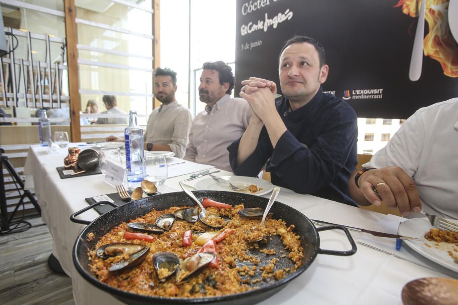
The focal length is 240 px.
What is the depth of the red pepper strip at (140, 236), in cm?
62.5
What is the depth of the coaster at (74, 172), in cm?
139.1
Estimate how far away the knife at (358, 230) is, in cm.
61.2
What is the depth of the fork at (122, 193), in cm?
97.4
